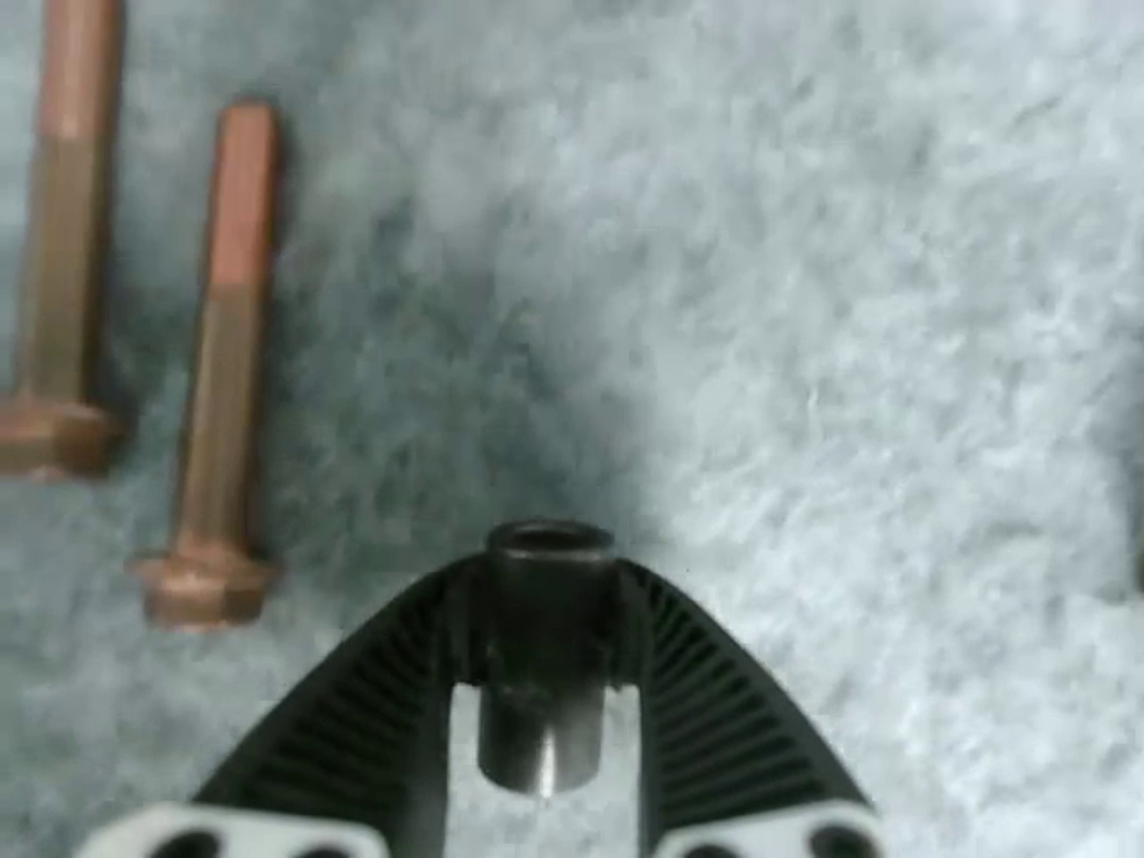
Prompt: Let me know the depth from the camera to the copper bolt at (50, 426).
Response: I'd estimate 10.6 cm.

